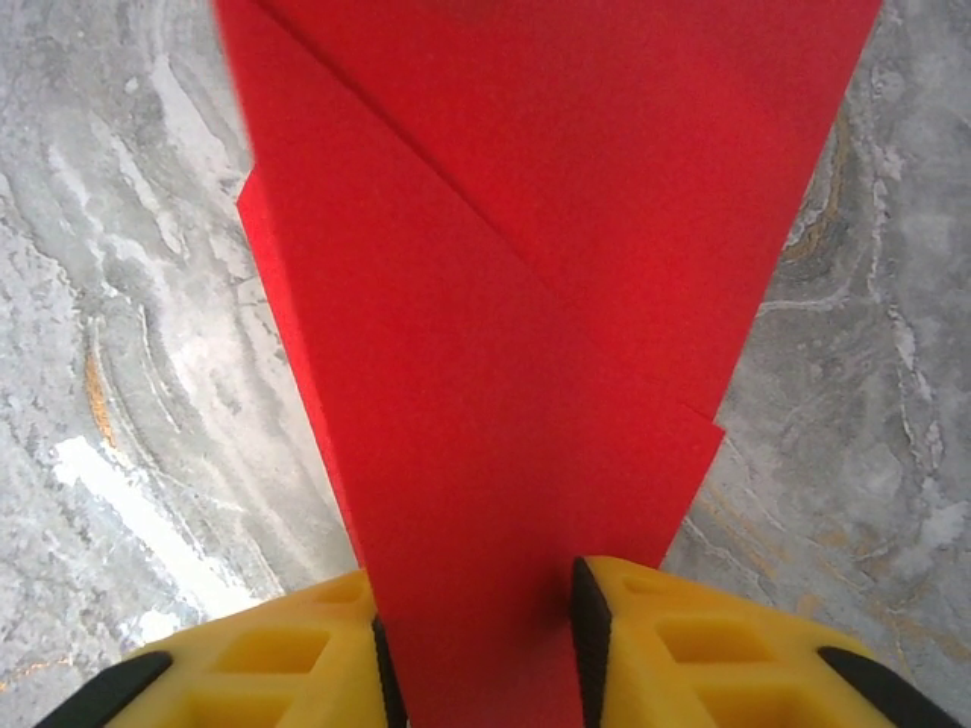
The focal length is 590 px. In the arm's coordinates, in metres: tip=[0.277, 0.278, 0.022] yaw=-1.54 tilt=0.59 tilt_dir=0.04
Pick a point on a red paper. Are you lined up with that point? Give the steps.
Red paper: at (493, 454)
Where the gripper would land: (494, 588)
Offset right in the picture ≈ 0.001 m
Offset up in the picture ≈ 0.021 m
Picture right, in the arm's axes = (cos(yaw), sin(yaw)) = (cos(-1.54), sin(-1.54)) = (0.031, -1.000)
Picture up, in the arm's axes = (-sin(yaw), cos(yaw)) = (1.000, 0.031)
Move = offset right × picture right + offset up × picture up = 0.001 × (0.031, -1.000) + 0.021 × (1.000, 0.031) = (0.021, 0.000) m
New position = tip + move = (0.277, 0.278) + (0.021, 0.000) = (0.298, 0.278) m
Length of the move = √(0.021² + 0.000²) = 0.021 m
Lined up (within 0.02 m)? 0.021 ≥ 0.02, so no
